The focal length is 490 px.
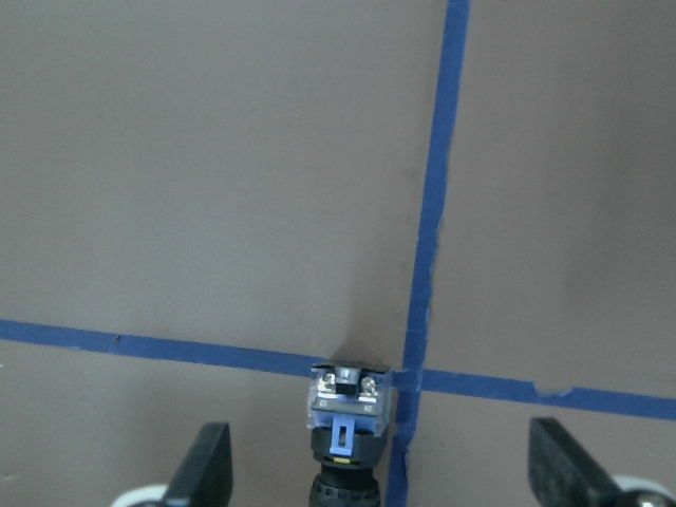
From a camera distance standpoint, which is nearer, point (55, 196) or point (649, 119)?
point (649, 119)

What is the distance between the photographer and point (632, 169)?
209mm

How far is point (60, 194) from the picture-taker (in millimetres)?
230

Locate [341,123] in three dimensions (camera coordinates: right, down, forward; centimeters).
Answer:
(0.1, -5.9, 21.8)

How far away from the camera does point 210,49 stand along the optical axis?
221 millimetres

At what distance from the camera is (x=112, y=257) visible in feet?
0.75

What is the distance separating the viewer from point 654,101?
20.7 centimetres

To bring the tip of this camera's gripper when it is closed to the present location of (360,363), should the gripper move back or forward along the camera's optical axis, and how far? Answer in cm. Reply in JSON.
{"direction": "forward", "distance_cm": 5.7}

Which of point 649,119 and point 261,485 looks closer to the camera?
point 649,119

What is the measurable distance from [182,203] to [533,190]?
0.16m

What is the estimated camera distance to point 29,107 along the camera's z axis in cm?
22.9

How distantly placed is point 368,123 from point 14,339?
0.20m

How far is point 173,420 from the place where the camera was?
0.23 m

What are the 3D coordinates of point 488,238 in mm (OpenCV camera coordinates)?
(65, -8, 215)

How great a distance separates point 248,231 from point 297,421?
9.0cm

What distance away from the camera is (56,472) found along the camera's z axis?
0.776ft

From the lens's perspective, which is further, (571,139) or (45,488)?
(45,488)

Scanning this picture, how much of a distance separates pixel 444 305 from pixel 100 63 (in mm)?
192

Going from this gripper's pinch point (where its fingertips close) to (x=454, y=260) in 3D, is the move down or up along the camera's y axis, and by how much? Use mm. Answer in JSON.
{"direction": "up", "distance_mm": 56}

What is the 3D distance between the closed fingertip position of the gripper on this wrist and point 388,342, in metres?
0.06

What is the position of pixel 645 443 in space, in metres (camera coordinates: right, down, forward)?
(0.134, 0.082, 0.214)

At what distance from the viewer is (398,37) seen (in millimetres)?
214

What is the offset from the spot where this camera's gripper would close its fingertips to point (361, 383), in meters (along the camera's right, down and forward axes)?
(-0.004, -0.008, 0.030)

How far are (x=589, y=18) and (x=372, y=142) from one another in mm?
105

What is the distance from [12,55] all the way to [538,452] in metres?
0.27
